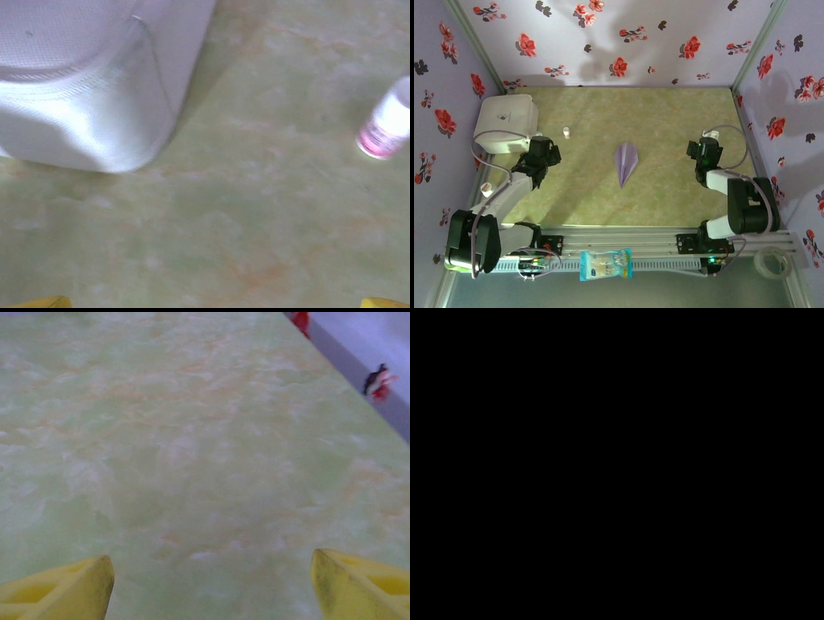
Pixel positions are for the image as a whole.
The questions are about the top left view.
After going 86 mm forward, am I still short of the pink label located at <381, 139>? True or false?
True
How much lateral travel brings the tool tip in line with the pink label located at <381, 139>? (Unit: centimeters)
Maybe 10.4 cm to the right.
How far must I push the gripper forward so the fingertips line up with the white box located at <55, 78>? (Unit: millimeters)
The white box located at <55, 78>: 79 mm.
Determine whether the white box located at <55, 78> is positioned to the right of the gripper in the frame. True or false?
False
